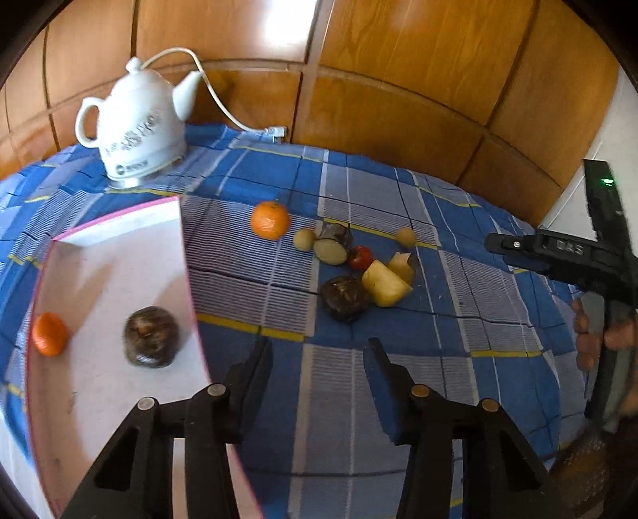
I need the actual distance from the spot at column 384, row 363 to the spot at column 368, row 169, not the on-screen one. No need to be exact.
I get 39 centimeters.
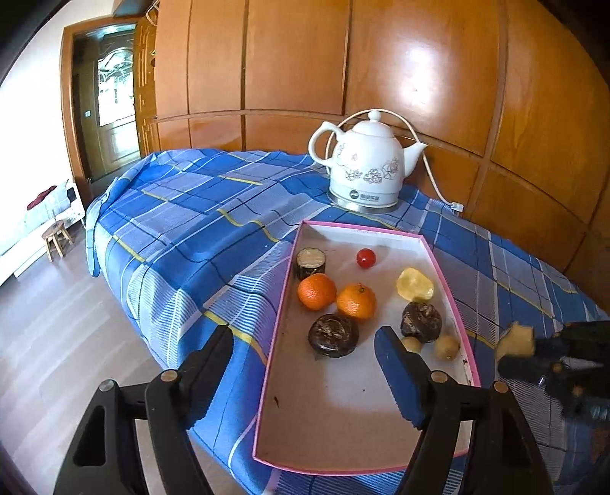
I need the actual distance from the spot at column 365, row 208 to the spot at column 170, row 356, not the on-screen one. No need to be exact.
I get 40 centimeters.
